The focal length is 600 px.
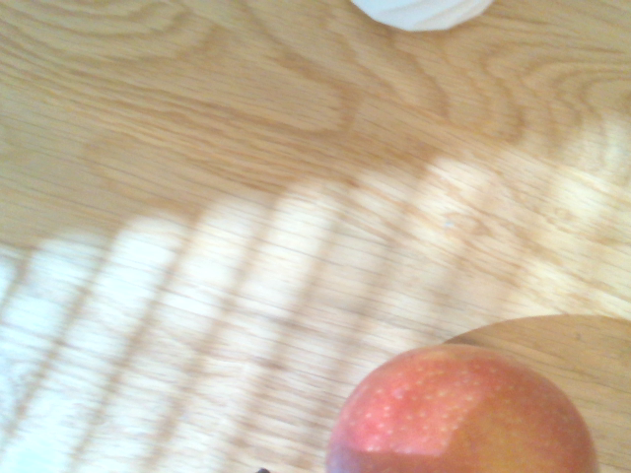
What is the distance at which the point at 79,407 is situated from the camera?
15.3 cm

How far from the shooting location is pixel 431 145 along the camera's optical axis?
16.7 cm

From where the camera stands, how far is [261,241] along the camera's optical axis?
0.161 meters

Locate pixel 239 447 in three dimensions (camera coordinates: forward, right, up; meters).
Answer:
(0.156, -0.020, -0.054)

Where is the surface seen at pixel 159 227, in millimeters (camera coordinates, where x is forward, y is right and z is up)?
(159, -41, 3)

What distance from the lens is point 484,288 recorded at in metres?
0.164

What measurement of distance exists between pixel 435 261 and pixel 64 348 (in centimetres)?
10.0

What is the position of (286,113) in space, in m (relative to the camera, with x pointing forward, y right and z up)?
(0.165, -0.008, 0.034)

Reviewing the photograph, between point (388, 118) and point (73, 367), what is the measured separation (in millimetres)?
107

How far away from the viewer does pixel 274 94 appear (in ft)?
0.543

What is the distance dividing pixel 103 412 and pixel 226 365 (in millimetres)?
33

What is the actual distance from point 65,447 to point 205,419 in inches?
1.39

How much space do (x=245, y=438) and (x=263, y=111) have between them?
8.7 cm

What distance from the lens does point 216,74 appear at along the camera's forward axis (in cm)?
16.5

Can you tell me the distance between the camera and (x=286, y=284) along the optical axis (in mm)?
160

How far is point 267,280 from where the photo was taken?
160 mm

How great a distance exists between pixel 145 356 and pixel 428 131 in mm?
98

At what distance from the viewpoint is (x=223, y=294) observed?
159 millimetres
